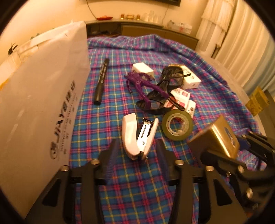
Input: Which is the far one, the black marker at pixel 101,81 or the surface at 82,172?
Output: the black marker at pixel 101,81
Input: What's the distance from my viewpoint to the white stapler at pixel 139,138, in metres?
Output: 0.117 metres
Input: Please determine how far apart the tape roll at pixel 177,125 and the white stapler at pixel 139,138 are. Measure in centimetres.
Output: 7.8 centimetres
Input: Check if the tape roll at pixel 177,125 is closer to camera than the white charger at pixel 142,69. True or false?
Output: true
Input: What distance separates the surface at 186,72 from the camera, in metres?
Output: 0.221 metres
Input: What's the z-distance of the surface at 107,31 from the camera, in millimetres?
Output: 1131 millimetres
